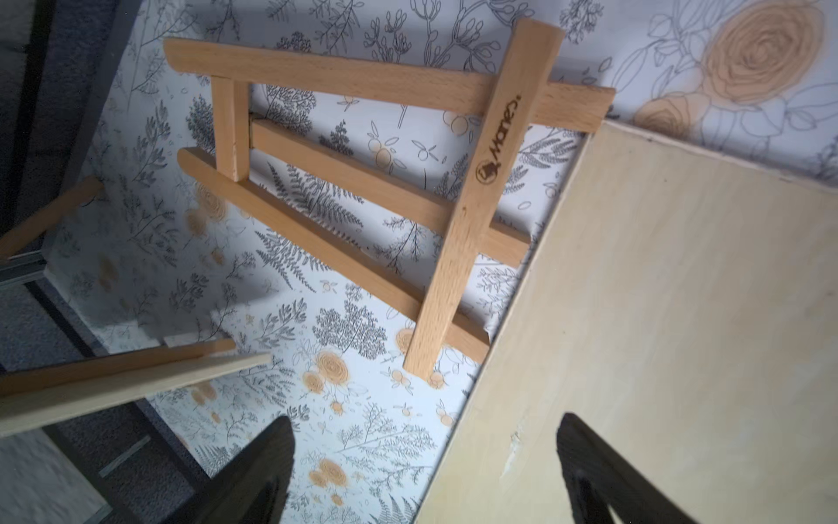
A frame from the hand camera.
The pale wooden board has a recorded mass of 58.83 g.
Shift needed to aim at the point seen at [481, 199], excluding any forward motion? Report lengths in mm. Leave out the unit. Count right and down as positive. 29, -47
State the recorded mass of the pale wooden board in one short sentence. The recorded mass of the pale wooden board is 58.83 g.
how far ahead along the gripper direction is the point seen at [481, 199]
Report lengths in mm. Leave out the unit. 89
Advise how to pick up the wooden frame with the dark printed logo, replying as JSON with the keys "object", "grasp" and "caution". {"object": "wooden frame with a dark printed logo", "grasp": "close the fingers across the narrow width of one of its bars", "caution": "lift slowly, as the frame may tilt or catch on the nearby board"}
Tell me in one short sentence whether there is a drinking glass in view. No, there is no drinking glass in view.
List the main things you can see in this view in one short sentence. I can see a small wooden frame of joined bars, a pale wooden board, other wooden pieces at the left, a floral-patterned surface and two dark gripper fingers.
